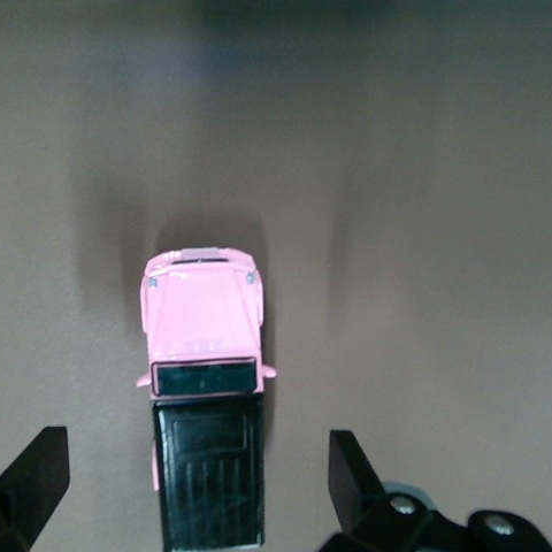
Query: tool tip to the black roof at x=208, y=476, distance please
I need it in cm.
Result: approximately 1.5 centimetres
